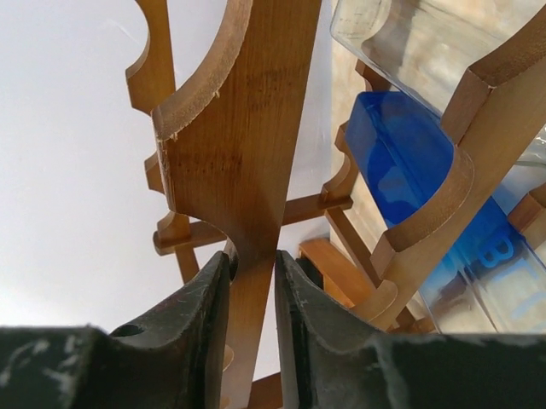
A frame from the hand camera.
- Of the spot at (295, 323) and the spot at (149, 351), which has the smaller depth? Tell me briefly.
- Should be the spot at (149, 351).
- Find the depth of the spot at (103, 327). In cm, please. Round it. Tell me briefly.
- 55 cm, roughly.
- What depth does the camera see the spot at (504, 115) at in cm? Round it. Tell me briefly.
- That's 12 cm.
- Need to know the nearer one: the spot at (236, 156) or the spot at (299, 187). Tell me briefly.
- The spot at (236, 156) is nearer the lens.
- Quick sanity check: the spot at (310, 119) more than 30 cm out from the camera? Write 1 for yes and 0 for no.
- 1
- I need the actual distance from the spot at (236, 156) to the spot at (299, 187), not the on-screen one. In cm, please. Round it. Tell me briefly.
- Somewhere around 47 cm.
